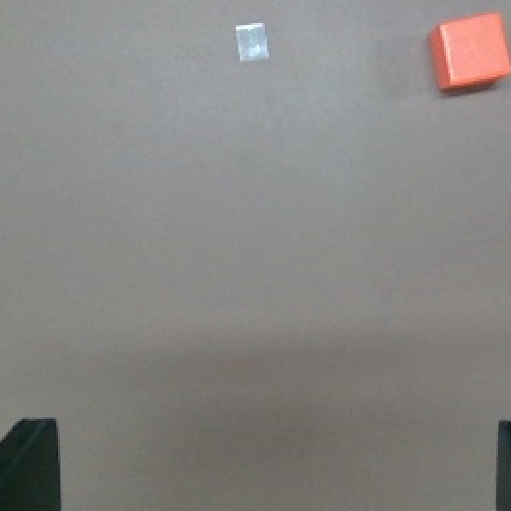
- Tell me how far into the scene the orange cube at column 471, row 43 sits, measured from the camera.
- The orange cube at column 471, row 43 sits about 0.577 m away.
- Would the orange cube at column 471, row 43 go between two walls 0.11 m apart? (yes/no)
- Yes
